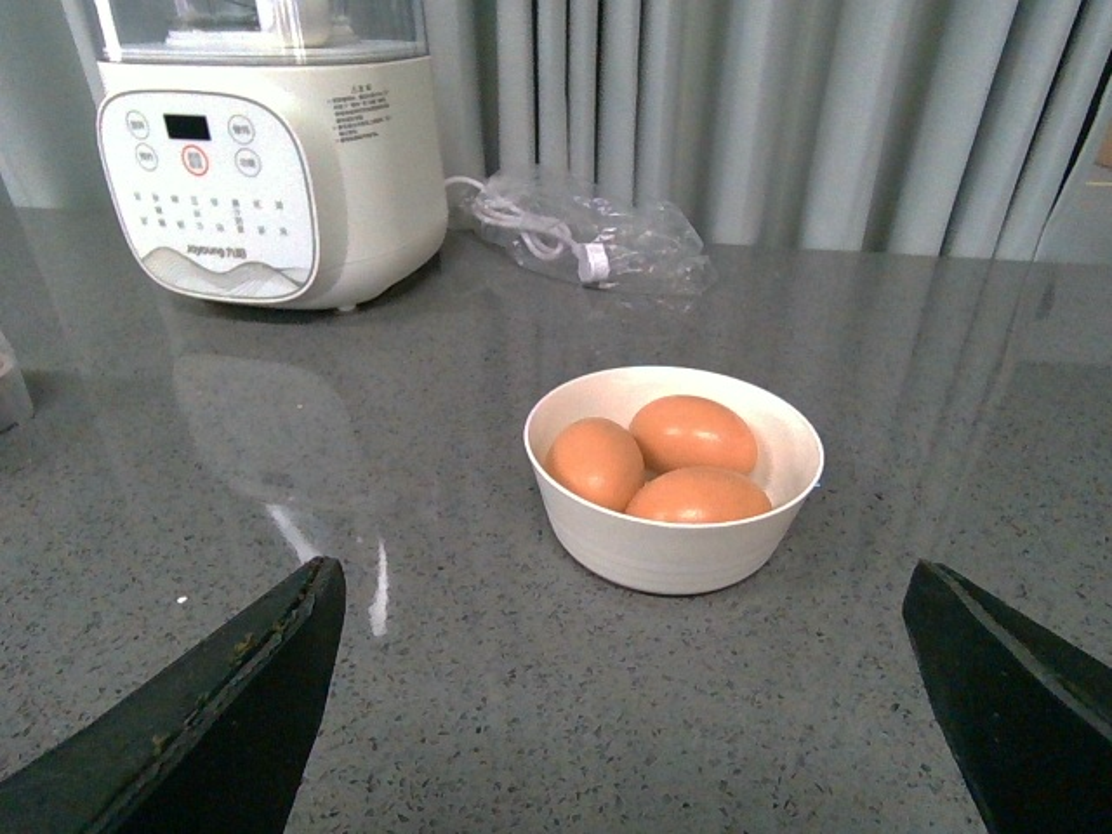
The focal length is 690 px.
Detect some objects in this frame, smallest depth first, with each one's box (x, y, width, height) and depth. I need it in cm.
1. white bowl: [523, 367, 301, 227], 24.1 cm
2. brown egg: [626, 466, 145, 57], 24.6 cm
3. brown egg: [546, 417, 99, 94], 27.0 cm
4. brown egg: [631, 394, 127, 80], 29.5 cm
5. white kitchen appliance: [89, 0, 358, 309], 40.6 cm
6. clear plastic bag: [447, 167, 271, 128], 58.5 cm
7. white power cable: [445, 175, 165, 108], 59.4 cm

